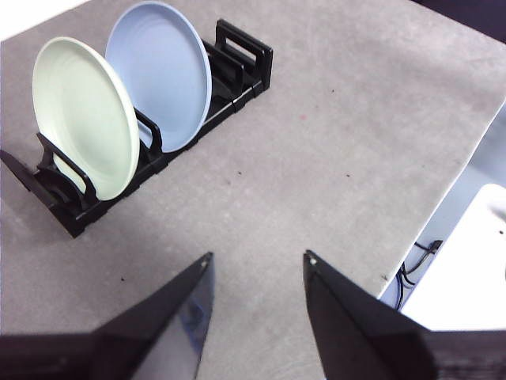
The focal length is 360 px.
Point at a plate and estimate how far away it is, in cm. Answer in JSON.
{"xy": [84, 112], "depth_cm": 46.9}
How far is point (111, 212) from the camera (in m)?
0.496
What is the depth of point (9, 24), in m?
0.664
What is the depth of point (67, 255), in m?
0.460
